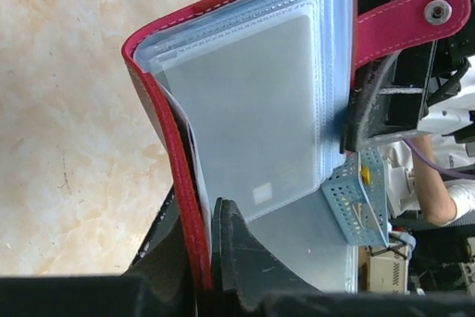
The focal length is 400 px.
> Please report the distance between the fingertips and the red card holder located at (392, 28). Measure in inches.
4.1
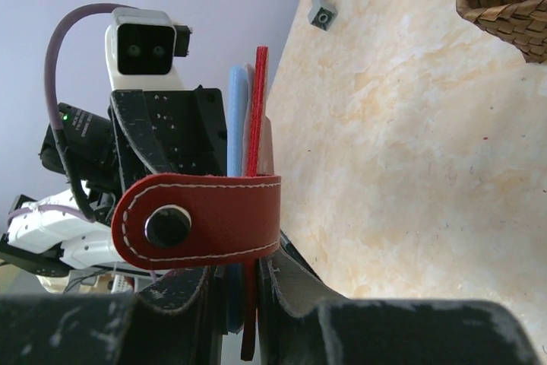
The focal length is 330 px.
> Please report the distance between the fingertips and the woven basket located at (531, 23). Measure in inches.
7.5
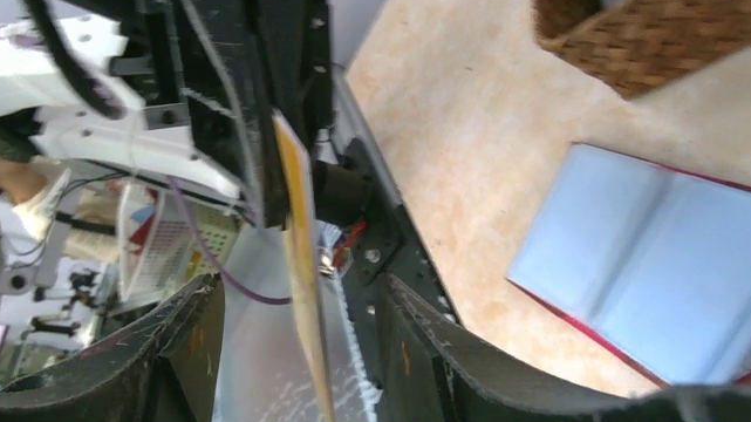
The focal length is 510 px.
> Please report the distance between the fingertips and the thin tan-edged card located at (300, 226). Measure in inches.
0.7
